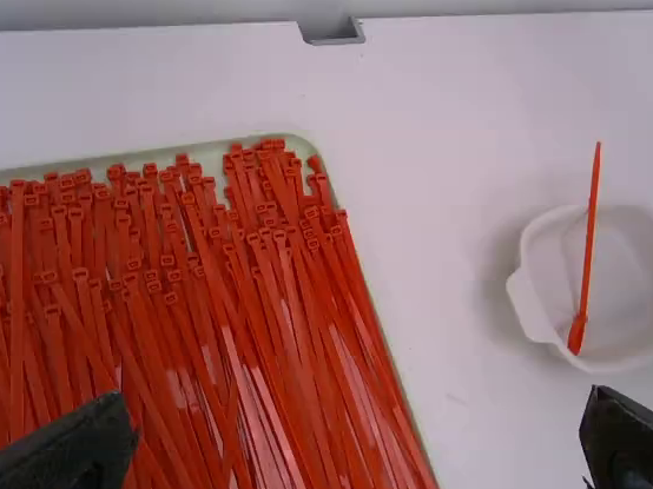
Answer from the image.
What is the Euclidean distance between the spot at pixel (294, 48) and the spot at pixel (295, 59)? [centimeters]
1.3 cm
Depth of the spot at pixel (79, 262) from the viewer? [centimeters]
31.2 cm
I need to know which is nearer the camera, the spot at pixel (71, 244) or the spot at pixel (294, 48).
the spot at pixel (71, 244)
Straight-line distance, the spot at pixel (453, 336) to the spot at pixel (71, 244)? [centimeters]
29.0 cm
